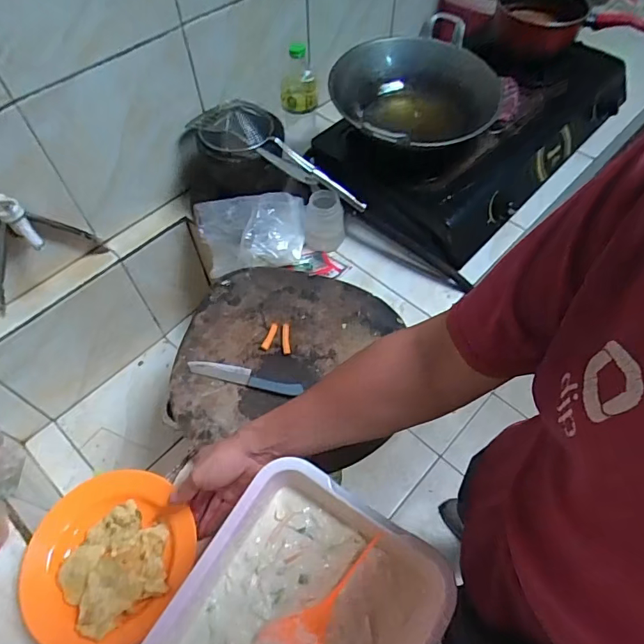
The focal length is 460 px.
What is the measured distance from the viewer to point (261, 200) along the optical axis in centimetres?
82.2

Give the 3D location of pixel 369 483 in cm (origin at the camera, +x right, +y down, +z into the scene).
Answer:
(14.0, 47.8, 136.4)

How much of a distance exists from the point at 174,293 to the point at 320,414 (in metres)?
0.669

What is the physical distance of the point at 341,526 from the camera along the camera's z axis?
0.523 meters

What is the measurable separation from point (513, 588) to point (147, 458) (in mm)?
770

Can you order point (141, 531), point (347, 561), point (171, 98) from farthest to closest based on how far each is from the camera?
point (171, 98)
point (141, 531)
point (347, 561)

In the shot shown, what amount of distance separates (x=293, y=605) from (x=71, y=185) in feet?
2.396

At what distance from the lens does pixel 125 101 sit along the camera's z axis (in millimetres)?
773

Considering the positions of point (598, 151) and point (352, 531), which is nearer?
point (352, 531)

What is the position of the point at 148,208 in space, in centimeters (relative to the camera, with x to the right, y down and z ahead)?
(-34.4, -22.4, 92.0)

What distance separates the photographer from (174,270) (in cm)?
101.1

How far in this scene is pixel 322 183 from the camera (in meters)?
0.820

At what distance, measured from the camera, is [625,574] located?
27.2 centimetres

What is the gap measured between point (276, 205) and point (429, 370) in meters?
0.507

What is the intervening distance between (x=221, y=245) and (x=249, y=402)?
0.350 meters

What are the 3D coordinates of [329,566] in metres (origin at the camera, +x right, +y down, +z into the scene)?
(0.008, 0.269, 0.508)

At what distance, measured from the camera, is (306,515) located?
1.737 ft

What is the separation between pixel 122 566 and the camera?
0.580 meters

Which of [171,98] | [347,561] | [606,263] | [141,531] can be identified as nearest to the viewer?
[606,263]

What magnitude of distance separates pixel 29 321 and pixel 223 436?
47.9cm

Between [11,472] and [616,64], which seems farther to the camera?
[616,64]

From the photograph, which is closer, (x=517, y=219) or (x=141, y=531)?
(x=141, y=531)

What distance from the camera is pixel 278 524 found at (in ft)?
1.726
